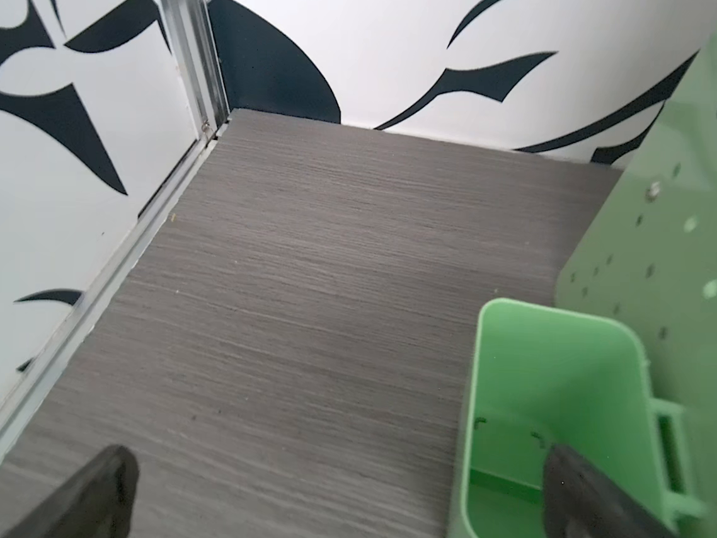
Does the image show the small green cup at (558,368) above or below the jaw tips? above
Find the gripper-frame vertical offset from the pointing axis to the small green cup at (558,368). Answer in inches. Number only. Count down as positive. 2.2
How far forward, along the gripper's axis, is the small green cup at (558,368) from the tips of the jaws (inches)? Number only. 3.4
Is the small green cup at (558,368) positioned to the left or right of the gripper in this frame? right
